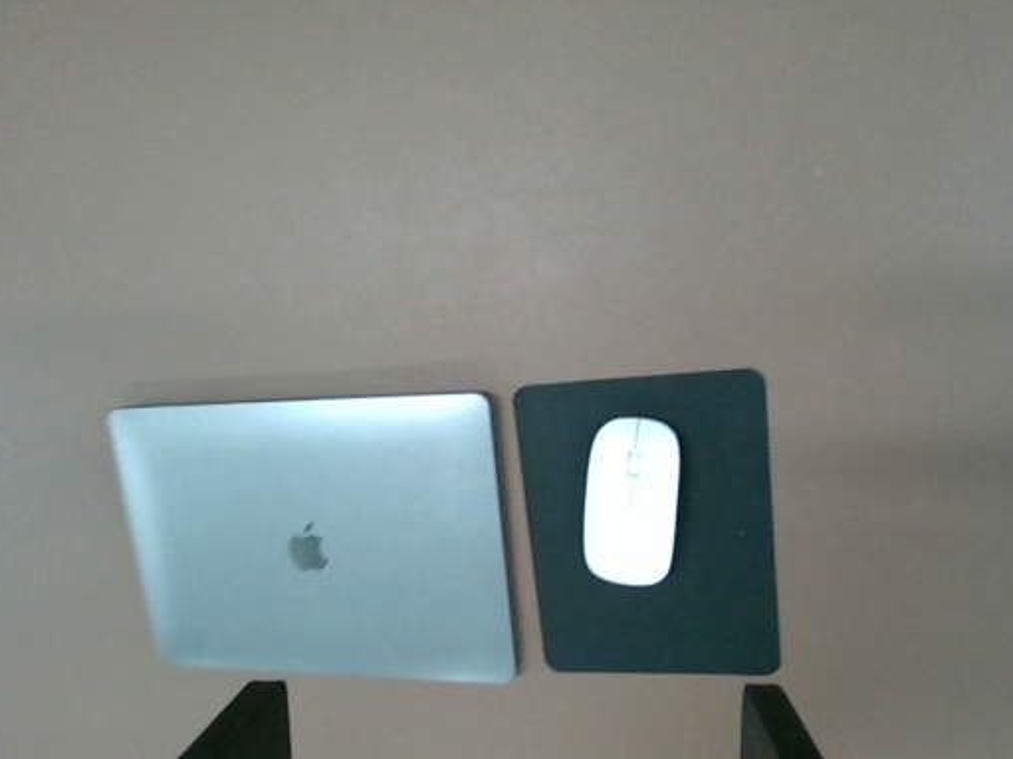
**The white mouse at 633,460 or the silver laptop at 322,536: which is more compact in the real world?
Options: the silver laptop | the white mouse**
the white mouse

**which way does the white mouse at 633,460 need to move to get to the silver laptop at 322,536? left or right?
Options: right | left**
left

